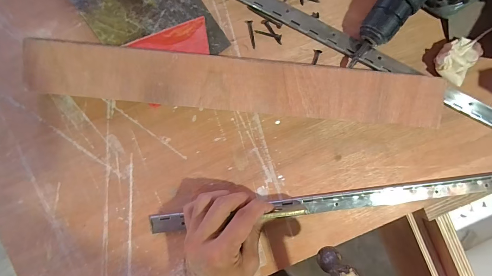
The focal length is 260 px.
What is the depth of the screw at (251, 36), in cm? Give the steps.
Endpoints: (249, 20), (253, 48)
Physical span: about 3.5 cm
Span in pixels = sqrt((253 - 249)^2 + (48 - 20)^2) = 28 px
Distance = focal length * physical span / span in pixels = 260 * 3.5 / 28 = 32.5 cm
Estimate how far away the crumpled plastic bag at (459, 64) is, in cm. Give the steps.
Endpoints: (470, 39), (443, 78)
Physical span: about 5.9 cm
Span in pixels = sqrt((470 - 443)^2 + (78 - 39)^2) = 47 px
Distance = focal length * physical span / span in pixels = 260 * 5.9 / 47 = 32.6 cm
